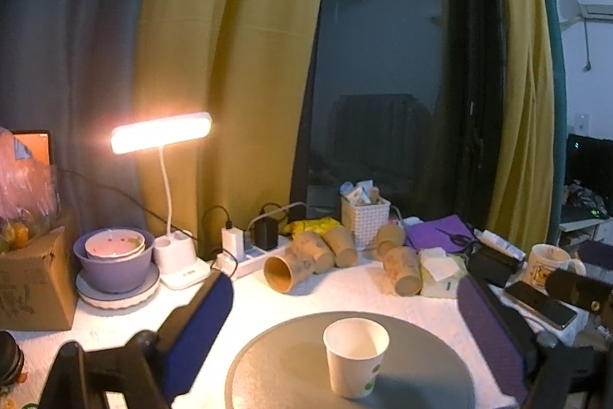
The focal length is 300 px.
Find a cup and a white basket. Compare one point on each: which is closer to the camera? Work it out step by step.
Cup: pixel (357, 344), depth ≈ 33.7 cm
White basket: pixel (362, 220), depth ≈ 72.9 cm
Compare the depths: 33.7 < 72.9
Answer: cup
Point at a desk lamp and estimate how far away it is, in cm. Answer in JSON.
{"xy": [180, 268], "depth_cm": 52.4}
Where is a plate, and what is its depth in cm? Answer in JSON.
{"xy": [101, 299], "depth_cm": 36.4}
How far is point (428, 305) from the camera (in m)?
0.524
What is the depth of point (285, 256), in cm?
53.6
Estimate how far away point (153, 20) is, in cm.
40.7
